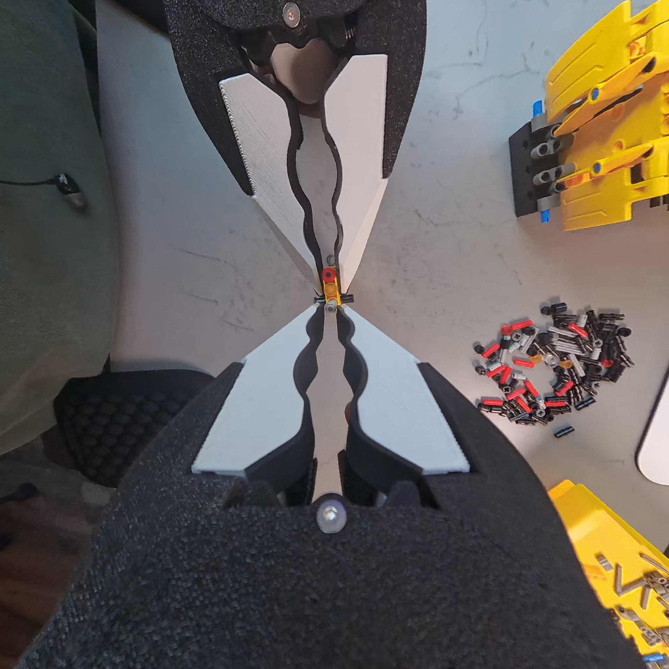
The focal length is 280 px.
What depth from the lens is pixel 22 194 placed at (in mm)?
179

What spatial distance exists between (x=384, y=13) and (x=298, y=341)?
0.12m

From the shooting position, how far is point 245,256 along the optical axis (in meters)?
0.24

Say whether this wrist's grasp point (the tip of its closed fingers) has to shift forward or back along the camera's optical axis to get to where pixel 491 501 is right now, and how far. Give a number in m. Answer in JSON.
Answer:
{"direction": "back", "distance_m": 0.095}

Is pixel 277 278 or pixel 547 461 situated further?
pixel 547 461

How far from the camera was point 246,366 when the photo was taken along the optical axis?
9.3 centimetres

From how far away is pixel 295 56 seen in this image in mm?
122

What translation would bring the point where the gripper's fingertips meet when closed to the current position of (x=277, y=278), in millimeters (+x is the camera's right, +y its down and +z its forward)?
(-50, -35, 93)

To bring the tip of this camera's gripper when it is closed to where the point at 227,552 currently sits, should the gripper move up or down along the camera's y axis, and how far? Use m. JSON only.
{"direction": "down", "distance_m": 0.051}

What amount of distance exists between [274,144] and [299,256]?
4.9 cm

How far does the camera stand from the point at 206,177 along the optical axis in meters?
0.23

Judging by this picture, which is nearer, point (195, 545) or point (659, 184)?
point (195, 545)

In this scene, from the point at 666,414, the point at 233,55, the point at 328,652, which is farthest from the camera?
the point at 666,414

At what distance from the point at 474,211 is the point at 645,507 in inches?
12.87

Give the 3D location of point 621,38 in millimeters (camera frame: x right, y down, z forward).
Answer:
(123, -127, 121)

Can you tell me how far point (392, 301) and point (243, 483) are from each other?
8.00 inches

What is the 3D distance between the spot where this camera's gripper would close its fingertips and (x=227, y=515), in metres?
0.11

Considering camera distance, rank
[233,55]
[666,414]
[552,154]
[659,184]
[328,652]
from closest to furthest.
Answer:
[328,652] → [233,55] → [659,184] → [552,154] → [666,414]

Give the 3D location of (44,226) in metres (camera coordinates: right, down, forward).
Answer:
(-0.198, -0.074, 0.191)

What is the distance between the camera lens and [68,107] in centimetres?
19.5

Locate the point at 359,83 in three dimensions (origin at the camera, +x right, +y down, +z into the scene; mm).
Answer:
(10, -96, 107)

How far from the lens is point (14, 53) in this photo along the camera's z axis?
169 millimetres

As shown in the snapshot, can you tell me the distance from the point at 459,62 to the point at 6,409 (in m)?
0.42

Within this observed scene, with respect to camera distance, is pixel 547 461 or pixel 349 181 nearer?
pixel 349 181

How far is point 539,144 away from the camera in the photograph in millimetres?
184

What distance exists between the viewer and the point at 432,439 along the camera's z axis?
0.230ft

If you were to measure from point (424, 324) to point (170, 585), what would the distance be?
9.12 inches
